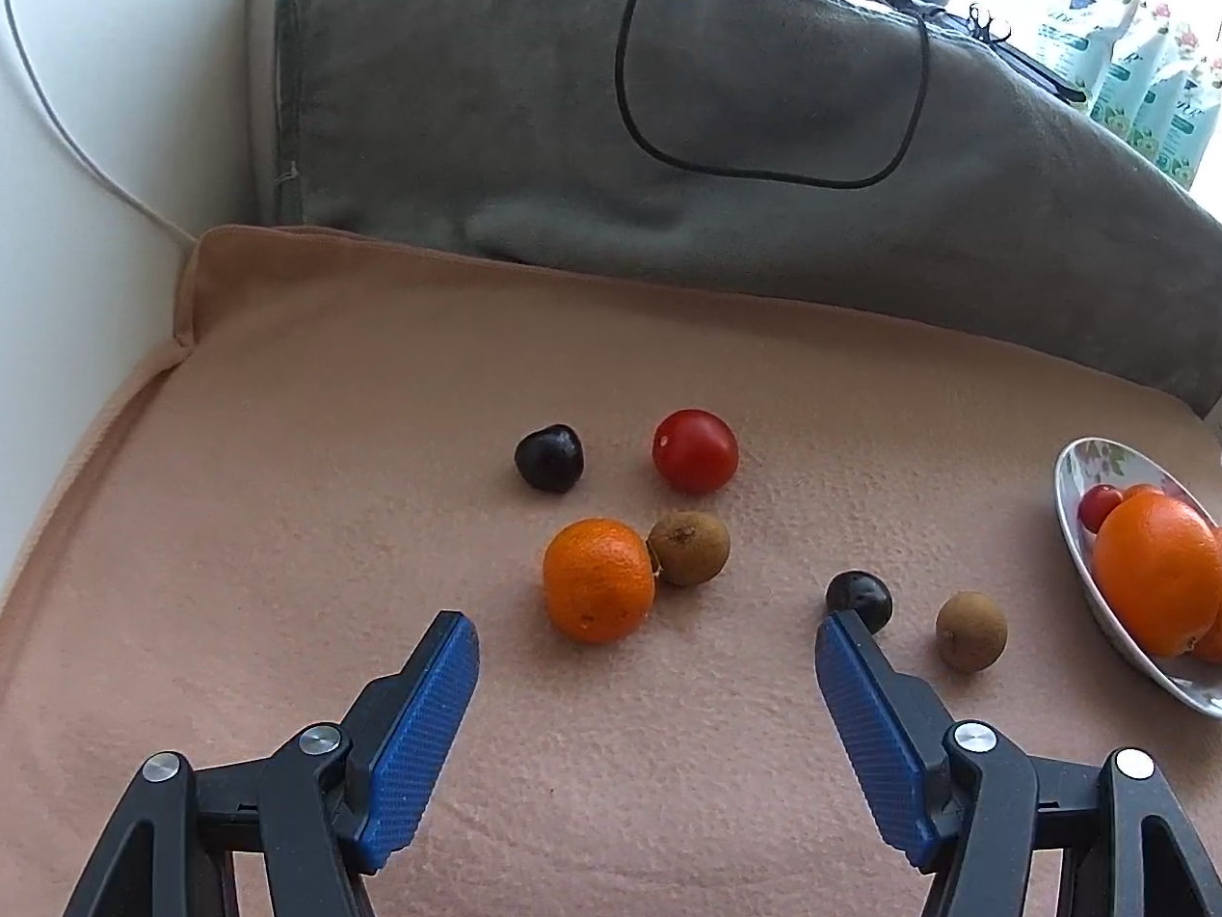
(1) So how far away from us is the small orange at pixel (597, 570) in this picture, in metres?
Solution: 0.163 m
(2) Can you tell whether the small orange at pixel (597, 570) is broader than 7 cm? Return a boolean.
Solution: false
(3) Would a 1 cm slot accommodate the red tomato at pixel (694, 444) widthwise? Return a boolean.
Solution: false
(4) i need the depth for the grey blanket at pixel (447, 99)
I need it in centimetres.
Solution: 24.9 cm
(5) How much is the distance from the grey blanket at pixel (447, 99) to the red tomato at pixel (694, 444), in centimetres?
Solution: 21.7 cm
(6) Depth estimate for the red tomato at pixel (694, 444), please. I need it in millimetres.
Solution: 218 mm
